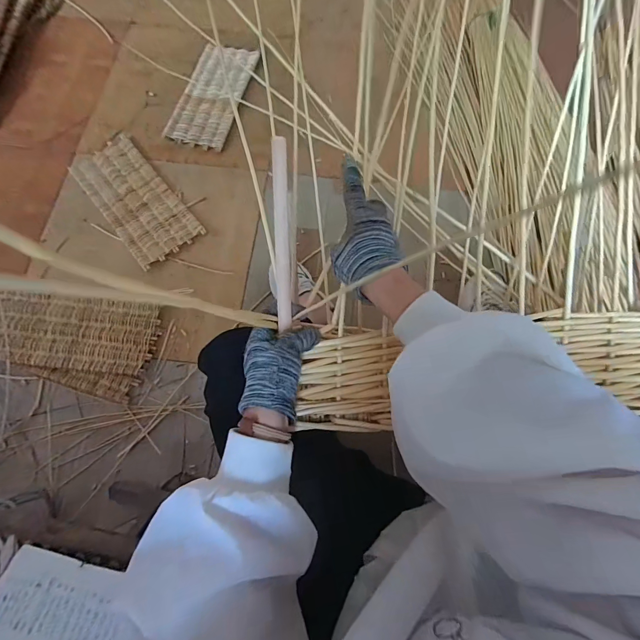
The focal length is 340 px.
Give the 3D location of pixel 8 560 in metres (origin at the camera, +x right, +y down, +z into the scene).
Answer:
(-0.420, 0.323, 0.461)

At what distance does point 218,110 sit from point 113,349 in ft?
2.74

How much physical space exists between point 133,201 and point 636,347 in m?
1.15

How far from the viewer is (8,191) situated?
1.03 m

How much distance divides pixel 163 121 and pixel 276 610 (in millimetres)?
1291

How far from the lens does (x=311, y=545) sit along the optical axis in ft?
0.98

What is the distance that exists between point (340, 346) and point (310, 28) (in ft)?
4.72

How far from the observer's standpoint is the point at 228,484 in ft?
0.92

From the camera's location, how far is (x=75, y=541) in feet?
1.55

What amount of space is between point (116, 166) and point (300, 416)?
1063 millimetres

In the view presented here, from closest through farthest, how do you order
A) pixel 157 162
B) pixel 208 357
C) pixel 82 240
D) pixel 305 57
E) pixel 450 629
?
pixel 450 629
pixel 208 357
pixel 82 240
pixel 157 162
pixel 305 57

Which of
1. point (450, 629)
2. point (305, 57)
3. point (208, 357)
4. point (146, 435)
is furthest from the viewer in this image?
point (305, 57)

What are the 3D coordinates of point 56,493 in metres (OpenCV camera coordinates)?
(-0.583, 0.384, 0.758)

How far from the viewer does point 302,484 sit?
497 mm

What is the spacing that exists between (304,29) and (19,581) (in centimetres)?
169.0

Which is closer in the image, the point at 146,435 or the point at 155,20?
the point at 146,435

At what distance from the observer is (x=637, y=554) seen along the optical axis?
0.19 m

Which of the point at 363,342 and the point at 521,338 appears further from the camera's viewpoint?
the point at 363,342

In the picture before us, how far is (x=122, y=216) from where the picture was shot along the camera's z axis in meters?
0.98

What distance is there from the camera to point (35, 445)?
0.82 m

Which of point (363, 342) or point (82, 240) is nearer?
point (363, 342)

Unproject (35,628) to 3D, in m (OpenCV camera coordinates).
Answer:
(-0.339, 0.368, 0.409)

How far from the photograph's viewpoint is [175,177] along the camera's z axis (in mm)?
1037
